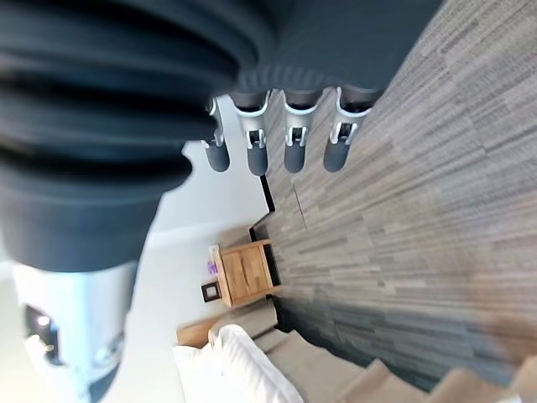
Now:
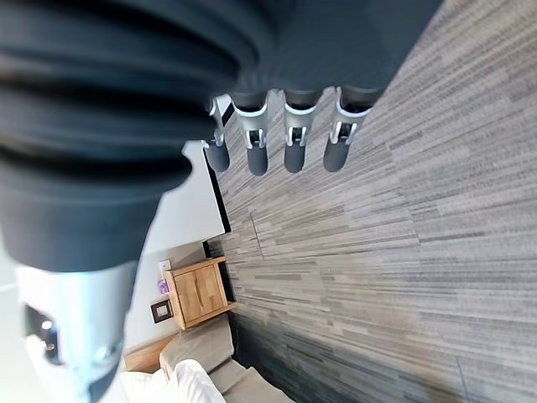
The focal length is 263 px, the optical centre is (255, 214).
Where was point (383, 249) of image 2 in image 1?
[441, 177]
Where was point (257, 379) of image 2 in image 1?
[299, 342]
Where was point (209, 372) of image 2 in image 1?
[253, 338]
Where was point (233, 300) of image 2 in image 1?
[278, 283]
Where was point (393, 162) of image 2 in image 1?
[446, 68]
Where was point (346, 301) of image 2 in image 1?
[399, 254]
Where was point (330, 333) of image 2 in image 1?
[381, 296]
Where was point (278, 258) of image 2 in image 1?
[323, 223]
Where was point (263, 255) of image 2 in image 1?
[306, 226]
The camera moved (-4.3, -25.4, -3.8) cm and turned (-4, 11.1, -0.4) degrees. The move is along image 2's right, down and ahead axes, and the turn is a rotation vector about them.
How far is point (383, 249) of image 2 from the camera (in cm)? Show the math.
Match in image 1: (441, 177)
Lens distortion: small
Corrected for the turn = (441, 177) rotated by (4, -11.1, 0.4) degrees = (375, 164)
Disparity in y = 164 - 249 = -85 px
Pixels from centre = 164 - 214 = -50 px
Depth = (focal length * move down - pixels from centre * move ahead) / disparity = (263 * (-25.4) - (-50) * (-3.8)) / (-85) = (-6680.2 - 190) / (-85) = -6870.2 / (-85) = 80.8 cm
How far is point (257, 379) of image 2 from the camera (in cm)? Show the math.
Match in image 1: (299, 342)
Lens distortion: small
Corrected for the turn = (299, 342) rotated by (4, -11.1, 0.4) degrees = (246, 319)
Disparity in y = 319 - 379 = -60 px
Pixels from centre = 319 - 214 = 105 px
Depth = (focal length * move down - pixels from centre * move ahead) / disparity = (263 * (-25.4) - 105 * (-3.8)) / (-60) = (-6680.2 - (-399)) / (-60) = -6281.2 / (-60) = 104.7 cm
